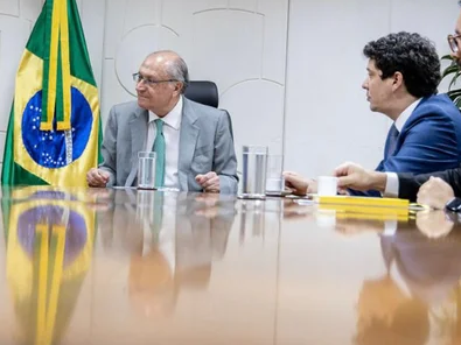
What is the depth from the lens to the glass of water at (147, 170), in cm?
292.4
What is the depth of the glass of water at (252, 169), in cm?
242.4
